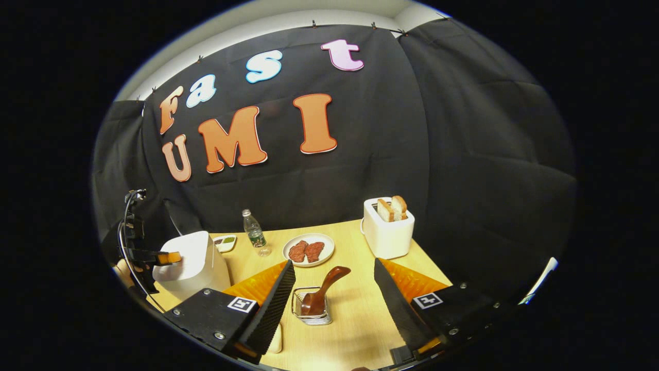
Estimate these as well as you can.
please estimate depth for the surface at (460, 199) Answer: around 22.3 inches
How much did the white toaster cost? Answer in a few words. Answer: Can't tell from the photo.
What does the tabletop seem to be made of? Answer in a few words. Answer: Light-coloured wood, it seems.
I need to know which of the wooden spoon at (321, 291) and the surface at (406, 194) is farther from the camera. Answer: the surface at (406, 194)
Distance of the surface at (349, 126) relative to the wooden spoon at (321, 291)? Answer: around 27.3 inches
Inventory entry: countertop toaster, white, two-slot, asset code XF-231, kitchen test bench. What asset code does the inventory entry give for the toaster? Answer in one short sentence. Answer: The toaster's asset code is XF-231.
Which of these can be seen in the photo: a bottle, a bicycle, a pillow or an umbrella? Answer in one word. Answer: Bottle
